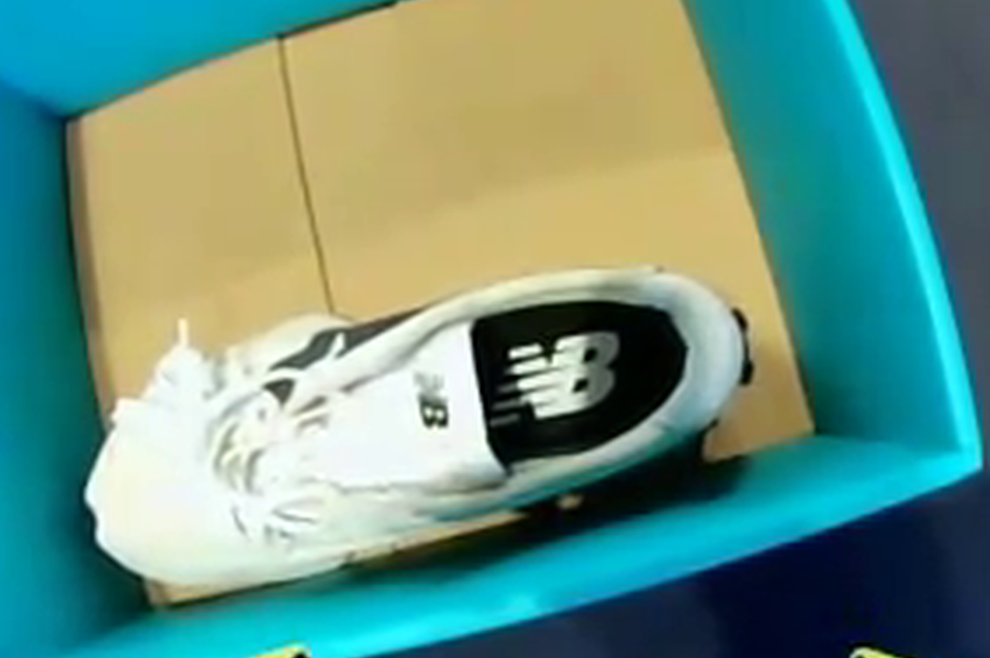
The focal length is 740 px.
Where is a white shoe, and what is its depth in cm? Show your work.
Position in the image: (435, 432)
Edges: (400, 315), (437, 540)
Apparent size = √((437 - 400)² + (540 - 315)²) = 228 px
Real size ≈ 7.8 cm
Distance from the camera = focal length × real size / apparent size = 740 × 7.8 / 228 = 25.3 cm
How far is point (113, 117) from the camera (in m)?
0.329
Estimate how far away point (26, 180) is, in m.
0.289
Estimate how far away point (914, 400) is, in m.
0.238
